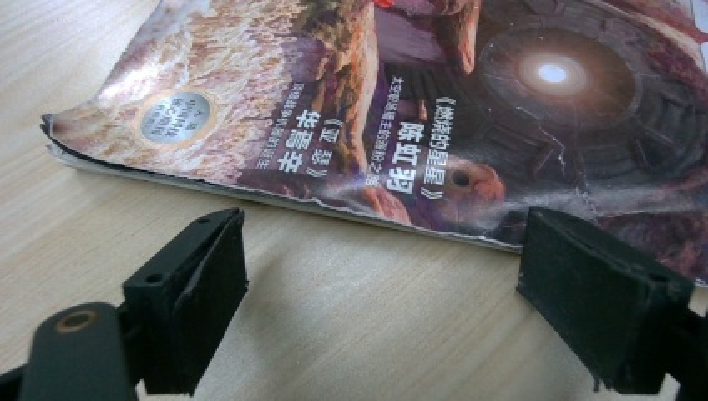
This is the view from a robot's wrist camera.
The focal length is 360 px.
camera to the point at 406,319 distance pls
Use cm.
10.1 cm

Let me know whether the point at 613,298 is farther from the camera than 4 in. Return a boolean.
false

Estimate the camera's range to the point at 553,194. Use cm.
9.3 cm

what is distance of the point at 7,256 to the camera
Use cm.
11.8 cm

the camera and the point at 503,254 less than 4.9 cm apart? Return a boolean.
false

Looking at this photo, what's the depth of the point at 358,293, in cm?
10.5 cm

